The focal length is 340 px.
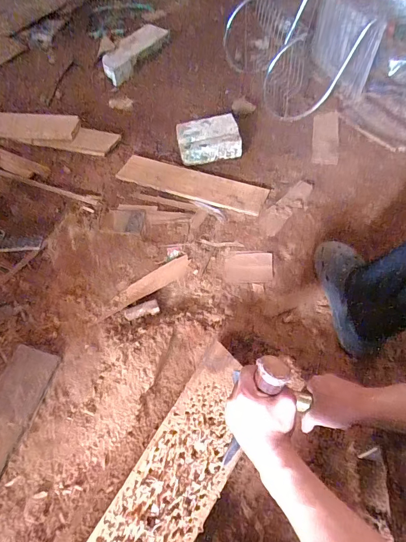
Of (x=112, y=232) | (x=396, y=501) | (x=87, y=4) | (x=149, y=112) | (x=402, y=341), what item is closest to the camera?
(x=396, y=501)

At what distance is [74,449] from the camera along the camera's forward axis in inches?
22.15

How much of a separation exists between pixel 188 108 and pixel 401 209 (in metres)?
0.83

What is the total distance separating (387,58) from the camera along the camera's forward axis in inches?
51.42

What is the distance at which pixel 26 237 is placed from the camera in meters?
0.86

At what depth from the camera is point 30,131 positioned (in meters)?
1.06

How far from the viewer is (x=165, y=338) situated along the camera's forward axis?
2.155 ft

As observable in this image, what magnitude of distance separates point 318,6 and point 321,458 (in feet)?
3.95

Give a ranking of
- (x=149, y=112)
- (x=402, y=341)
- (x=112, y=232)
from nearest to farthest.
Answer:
(x=402, y=341) < (x=112, y=232) < (x=149, y=112)

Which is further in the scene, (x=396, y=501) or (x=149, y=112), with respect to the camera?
(x=149, y=112)

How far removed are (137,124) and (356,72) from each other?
747 mm

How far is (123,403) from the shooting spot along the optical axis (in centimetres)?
59.8

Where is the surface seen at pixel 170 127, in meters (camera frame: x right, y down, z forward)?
(-0.102, -0.446, 1.069)

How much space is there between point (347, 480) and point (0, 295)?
30.05 inches

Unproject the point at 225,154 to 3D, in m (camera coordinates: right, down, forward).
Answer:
(0.063, -0.327, 0.968)

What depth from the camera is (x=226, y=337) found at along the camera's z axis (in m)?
0.67

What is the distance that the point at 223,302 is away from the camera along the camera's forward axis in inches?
28.59

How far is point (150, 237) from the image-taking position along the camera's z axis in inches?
33.16

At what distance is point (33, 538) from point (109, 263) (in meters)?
0.51

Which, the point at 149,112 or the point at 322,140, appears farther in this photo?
the point at 149,112

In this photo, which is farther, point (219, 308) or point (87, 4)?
point (87, 4)

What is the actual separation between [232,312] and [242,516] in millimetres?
341

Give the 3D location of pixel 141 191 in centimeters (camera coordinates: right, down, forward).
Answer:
(-16.6, -21.4, 92.8)
